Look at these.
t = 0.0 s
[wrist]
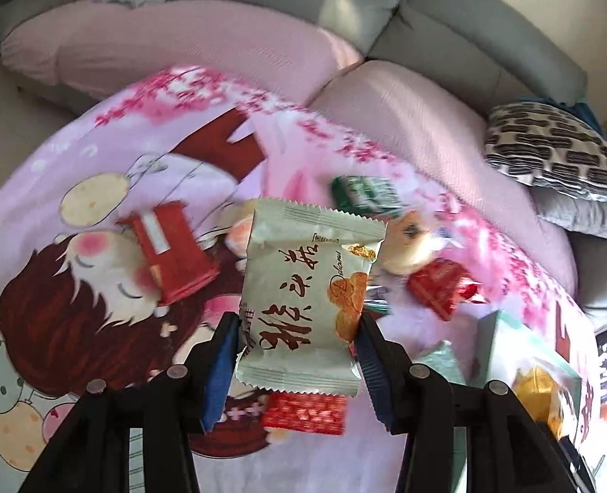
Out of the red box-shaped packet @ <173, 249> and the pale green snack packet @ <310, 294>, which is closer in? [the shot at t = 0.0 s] The pale green snack packet
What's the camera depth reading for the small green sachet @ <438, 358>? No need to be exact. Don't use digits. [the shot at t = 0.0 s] Twenty centimetres
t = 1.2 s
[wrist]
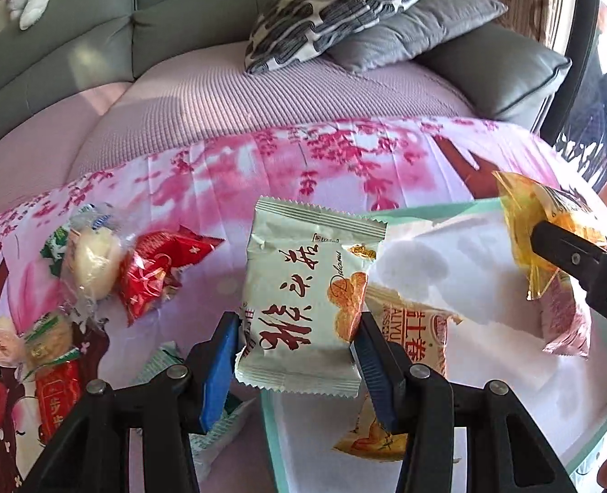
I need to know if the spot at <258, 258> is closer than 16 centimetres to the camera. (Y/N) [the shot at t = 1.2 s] Y
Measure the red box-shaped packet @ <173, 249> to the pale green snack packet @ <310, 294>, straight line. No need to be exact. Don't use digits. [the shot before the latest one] Eleven centimetres
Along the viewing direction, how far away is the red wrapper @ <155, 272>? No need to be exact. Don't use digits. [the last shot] Sixteen centimetres
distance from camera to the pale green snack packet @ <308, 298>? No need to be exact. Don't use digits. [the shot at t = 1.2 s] Eleven centimetres
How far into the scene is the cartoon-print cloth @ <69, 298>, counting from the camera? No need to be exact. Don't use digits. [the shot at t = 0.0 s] Fourteen centimetres
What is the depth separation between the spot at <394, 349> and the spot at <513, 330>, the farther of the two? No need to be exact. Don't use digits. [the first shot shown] Fifteen centimetres
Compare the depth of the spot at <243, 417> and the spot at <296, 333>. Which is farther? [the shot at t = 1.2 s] The spot at <243, 417>
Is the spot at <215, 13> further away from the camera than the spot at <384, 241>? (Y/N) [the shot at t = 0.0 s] Y
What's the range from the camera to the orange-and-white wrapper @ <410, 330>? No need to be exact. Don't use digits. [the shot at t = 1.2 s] Thirteen centimetres
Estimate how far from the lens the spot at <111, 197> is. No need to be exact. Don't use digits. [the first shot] Nineteen centimetres
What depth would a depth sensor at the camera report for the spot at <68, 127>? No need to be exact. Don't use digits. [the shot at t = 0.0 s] Twenty centimetres
